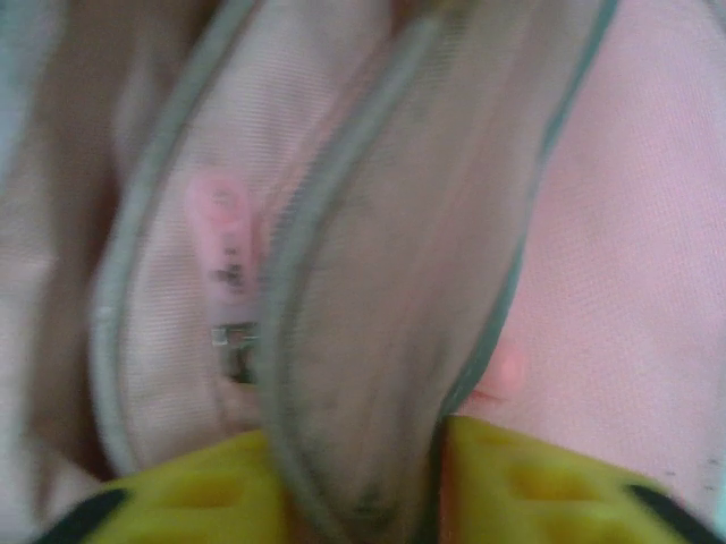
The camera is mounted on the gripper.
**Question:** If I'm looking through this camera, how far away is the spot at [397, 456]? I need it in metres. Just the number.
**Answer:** 0.079

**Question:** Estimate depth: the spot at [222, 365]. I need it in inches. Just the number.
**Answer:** 3.1

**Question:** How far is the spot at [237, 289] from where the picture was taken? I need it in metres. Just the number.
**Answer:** 0.080

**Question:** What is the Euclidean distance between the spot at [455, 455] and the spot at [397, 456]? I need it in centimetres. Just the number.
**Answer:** 1.1

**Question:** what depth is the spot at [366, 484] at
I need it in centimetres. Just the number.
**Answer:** 7.6

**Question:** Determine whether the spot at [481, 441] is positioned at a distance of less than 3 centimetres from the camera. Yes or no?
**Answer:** no

